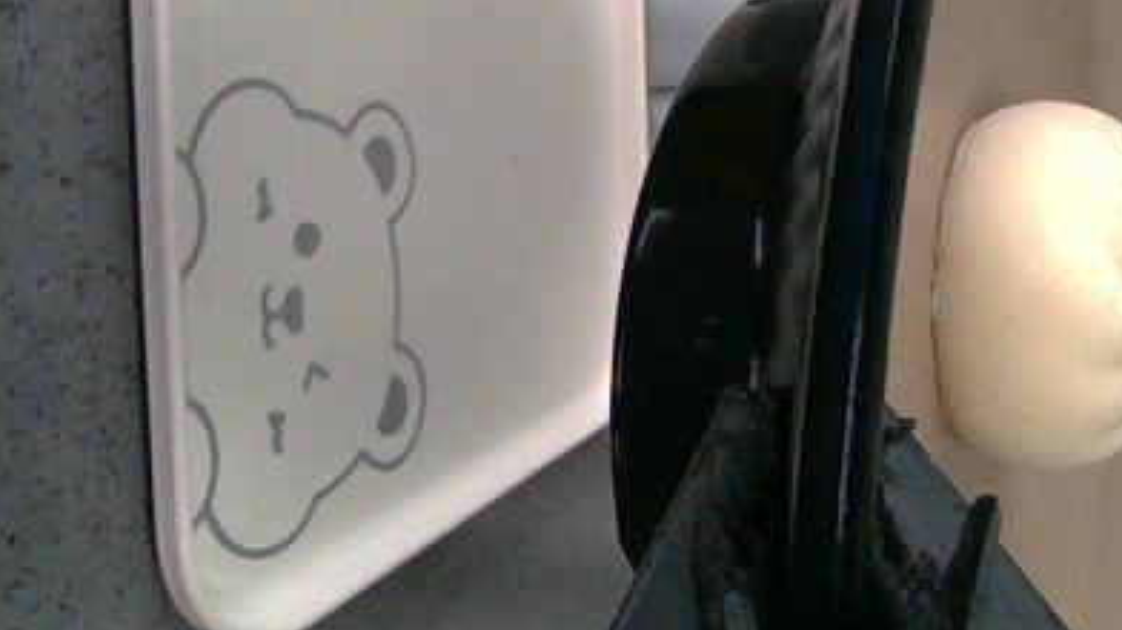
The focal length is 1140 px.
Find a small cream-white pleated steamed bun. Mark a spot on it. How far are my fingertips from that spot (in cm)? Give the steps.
Where the fingertips would meet: at (769, 425), depth ≈ 10.0 cm
Small cream-white pleated steamed bun: at (1069, 282), depth ≈ 15.8 cm
Ahead = object depth - fingertip depth = 15.8 - 10.0 = 5.8 cm
Right of the fingertips ≈ 4.6 cm
Down from the fingertips ≈ -0.7 cm
Distance = sqrt(ahead^2 + right^2 + down^2) = sqrt(5.8^2 + 4.6^2 + (-0.7)^2) = 7.4 cm
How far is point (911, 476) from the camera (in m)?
0.084
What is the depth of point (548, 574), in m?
0.435
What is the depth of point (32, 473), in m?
0.214
